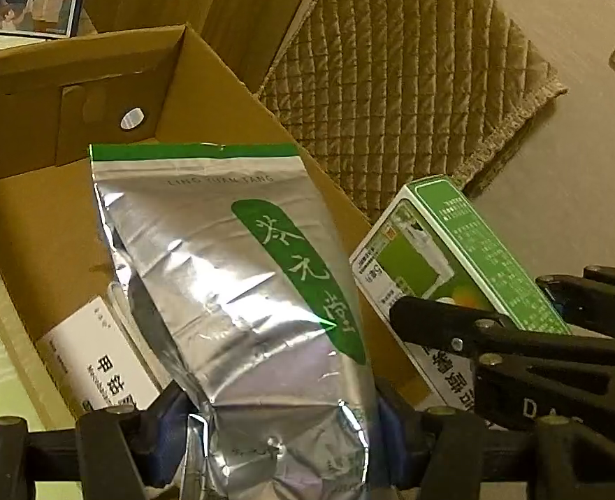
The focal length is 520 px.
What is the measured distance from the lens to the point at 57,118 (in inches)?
14.95

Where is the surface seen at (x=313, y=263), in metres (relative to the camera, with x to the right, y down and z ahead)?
(0.002, 0.004, 0.141)

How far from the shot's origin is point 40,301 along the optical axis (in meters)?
0.344

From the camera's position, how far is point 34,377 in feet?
0.716

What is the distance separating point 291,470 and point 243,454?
12 mm

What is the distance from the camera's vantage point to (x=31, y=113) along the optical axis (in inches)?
14.01

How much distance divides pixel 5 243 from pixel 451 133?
58.0cm

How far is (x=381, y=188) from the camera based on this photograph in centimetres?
80.9

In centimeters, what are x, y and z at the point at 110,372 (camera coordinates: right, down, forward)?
(-11.4, 7.1, 28.2)

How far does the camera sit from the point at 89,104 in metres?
0.391

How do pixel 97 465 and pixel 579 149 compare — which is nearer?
pixel 97 465

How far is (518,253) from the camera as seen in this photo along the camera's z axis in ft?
2.515

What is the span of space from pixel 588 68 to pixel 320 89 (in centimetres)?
44.2

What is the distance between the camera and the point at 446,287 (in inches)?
7.95

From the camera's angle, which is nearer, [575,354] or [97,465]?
[97,465]

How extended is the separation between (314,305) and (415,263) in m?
0.091

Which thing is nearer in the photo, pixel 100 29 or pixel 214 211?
pixel 214 211

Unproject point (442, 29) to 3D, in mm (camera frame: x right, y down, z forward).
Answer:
(195, -316, 686)

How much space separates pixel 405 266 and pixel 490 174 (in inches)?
23.40

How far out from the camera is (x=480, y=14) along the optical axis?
643 millimetres

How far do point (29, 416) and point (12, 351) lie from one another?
0.212 feet

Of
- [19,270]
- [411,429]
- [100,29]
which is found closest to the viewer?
[411,429]

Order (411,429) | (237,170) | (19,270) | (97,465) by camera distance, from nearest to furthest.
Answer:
(97,465) → (411,429) → (237,170) → (19,270)
